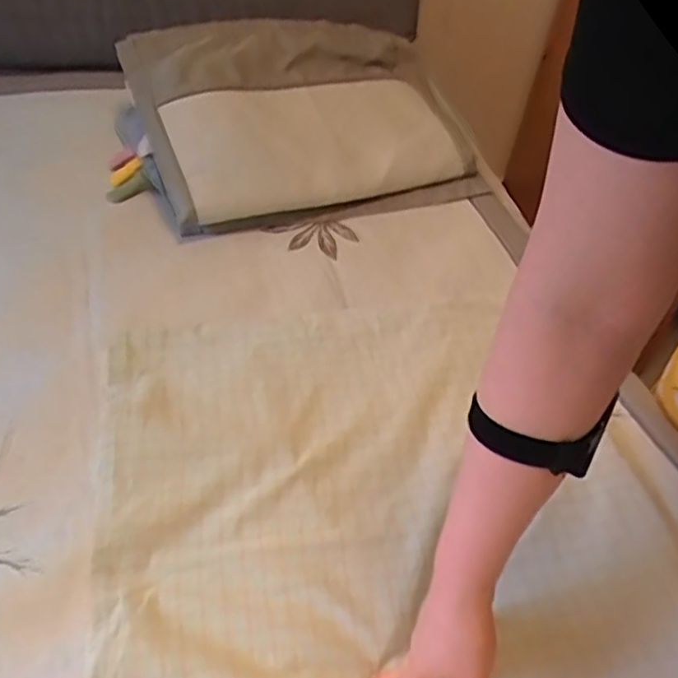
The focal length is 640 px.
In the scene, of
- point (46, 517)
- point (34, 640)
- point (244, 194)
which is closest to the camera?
point (34, 640)

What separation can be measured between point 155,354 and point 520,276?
0.507 meters

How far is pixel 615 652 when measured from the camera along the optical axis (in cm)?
57.2

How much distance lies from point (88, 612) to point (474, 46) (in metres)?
1.444

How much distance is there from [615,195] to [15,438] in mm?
627

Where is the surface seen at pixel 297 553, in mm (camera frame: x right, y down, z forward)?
(-40, 204, 611)

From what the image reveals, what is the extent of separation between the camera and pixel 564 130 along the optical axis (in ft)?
1.118

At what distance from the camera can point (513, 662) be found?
0.558 meters

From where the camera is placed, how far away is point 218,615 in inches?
22.39

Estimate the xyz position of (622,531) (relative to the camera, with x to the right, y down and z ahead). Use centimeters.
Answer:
(28.7, 19.4, 64.7)

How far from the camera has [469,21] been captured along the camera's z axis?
4.865 ft

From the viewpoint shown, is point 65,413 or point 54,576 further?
point 65,413

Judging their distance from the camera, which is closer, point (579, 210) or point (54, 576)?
point (579, 210)

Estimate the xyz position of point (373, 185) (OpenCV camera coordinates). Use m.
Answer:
(0.055, -0.241, 1.008)

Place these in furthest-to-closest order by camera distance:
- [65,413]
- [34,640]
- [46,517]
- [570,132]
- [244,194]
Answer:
[244,194] > [65,413] > [46,517] > [34,640] > [570,132]

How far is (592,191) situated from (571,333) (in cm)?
8.3

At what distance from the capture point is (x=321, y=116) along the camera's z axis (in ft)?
3.270

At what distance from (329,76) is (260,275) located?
377mm

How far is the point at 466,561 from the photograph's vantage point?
44.2cm

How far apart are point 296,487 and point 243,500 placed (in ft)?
0.180

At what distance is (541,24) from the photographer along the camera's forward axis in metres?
1.680

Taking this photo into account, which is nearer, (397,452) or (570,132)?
(570,132)

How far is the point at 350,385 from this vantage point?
75.9cm
